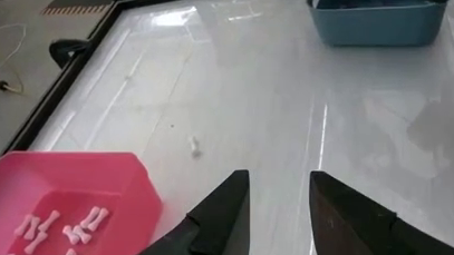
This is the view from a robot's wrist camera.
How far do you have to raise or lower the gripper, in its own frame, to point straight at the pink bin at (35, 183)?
14.7 cm down.
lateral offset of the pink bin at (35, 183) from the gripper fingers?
25.2 cm to the left.
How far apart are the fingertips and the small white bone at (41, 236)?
36.0 cm.
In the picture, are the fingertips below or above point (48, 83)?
Below.
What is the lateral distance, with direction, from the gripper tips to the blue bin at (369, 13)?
12.0 cm to the right.
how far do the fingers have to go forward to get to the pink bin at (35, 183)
26.2 cm.
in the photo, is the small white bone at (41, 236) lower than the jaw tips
Yes.
